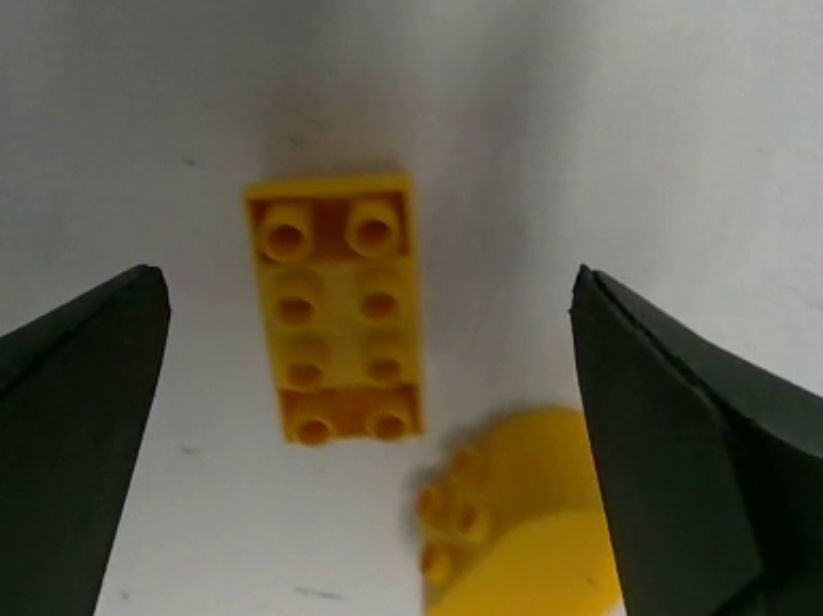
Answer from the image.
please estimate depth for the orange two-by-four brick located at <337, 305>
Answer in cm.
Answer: 16.2 centimeters
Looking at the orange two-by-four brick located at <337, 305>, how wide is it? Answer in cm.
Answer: 3.0 centimeters
